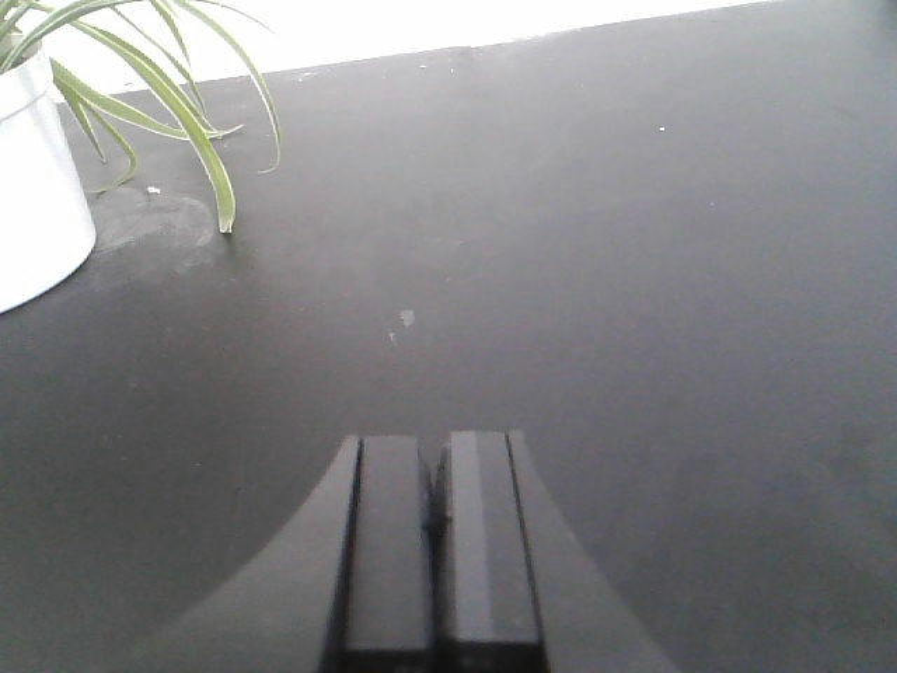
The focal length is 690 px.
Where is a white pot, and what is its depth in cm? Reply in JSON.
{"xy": [48, 234], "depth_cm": 43.6}
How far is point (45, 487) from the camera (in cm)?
30.5
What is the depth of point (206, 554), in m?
0.27
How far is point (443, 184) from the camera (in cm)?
49.5
